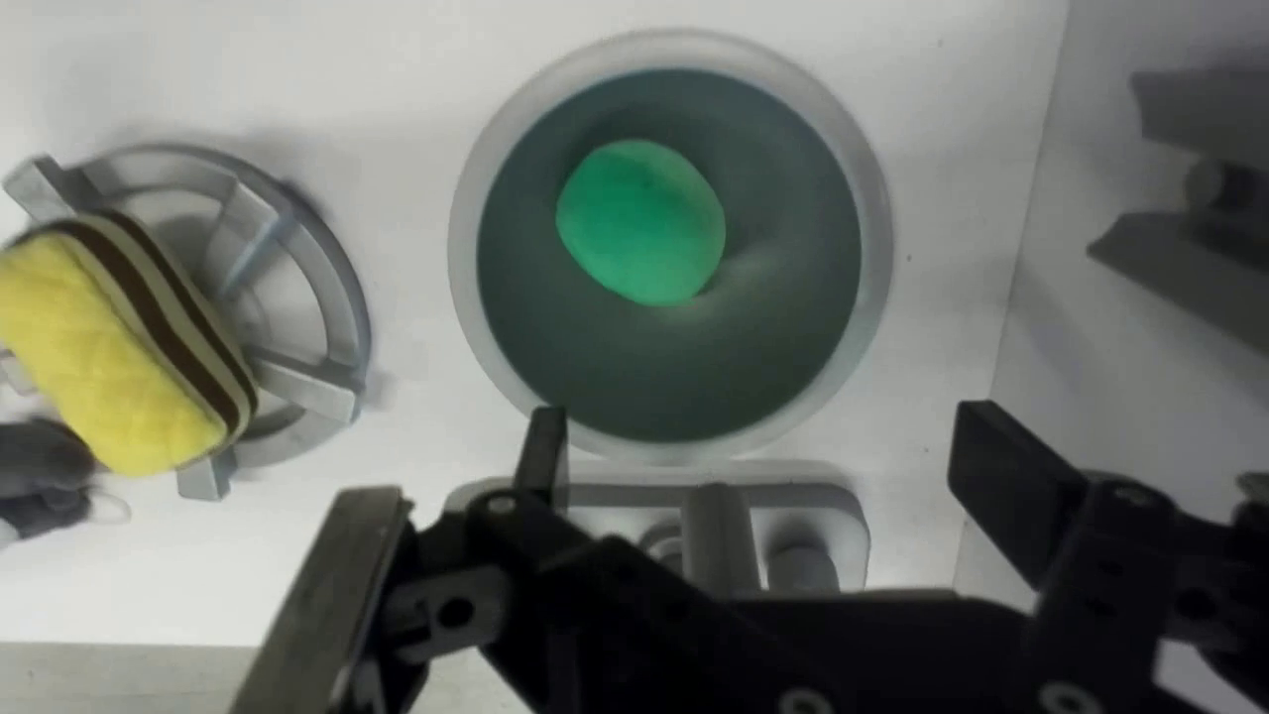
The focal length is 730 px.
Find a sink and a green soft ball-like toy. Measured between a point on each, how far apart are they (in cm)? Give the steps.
Sink: pixel (773, 368), depth ≈ 28.3 cm
Green soft ball-like toy: pixel (643, 220), depth ≈ 27.0 cm
Offset in the image plane ≈ 7.5 cm
Depth offset = 28.3 - 27.0 = 1.3 cm
Straight-line distance = √(offset in the image plane² + depth offset²) = √(7.5² + 1.3²) = 7.6 cm
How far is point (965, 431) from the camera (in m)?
0.16
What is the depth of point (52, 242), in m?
0.22
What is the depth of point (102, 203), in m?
0.26
